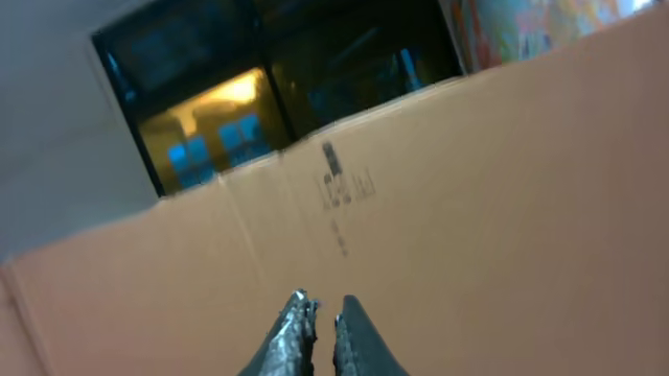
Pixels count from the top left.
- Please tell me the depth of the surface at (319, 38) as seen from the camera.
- about 273 cm
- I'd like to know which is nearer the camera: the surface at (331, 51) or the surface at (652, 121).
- the surface at (652, 121)
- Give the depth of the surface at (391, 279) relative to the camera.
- about 68 cm
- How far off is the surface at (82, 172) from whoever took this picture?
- about 308 cm
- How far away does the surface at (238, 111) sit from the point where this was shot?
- about 290 cm
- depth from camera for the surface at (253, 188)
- about 74 cm
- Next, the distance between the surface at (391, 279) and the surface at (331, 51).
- about 242 cm
